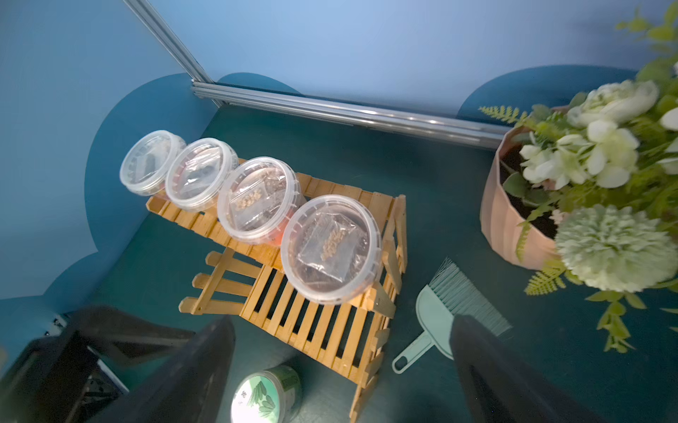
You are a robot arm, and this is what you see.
Looking from the camera, how much further away is the spot at pixel (219,59) than the spot at pixel (568,157)?
Approximately 18.4 inches
Guess how far the end seed container at (332,249) is from the lens.
Approximately 6.4 inches
which one is more distant the spot at pixel (395,17) or the spot at pixel (557,206)
The spot at pixel (395,17)
